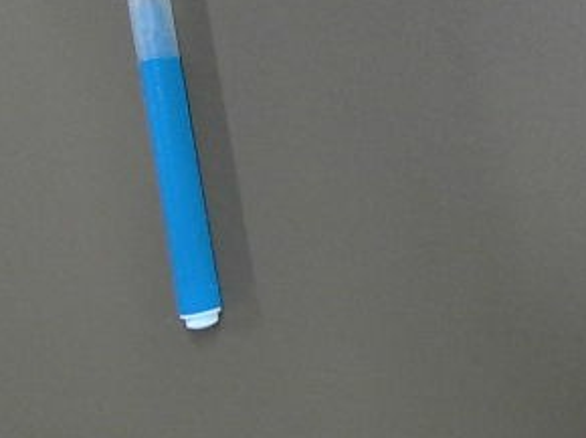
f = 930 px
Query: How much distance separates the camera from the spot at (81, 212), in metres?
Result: 0.37 m.
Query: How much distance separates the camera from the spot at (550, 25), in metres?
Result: 0.31 m.
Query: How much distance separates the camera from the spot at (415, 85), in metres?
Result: 0.33 m.
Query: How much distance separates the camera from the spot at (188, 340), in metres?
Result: 0.36 m.
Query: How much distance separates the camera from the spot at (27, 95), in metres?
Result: 0.37 m.
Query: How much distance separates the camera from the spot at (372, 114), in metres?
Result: 0.33 m.
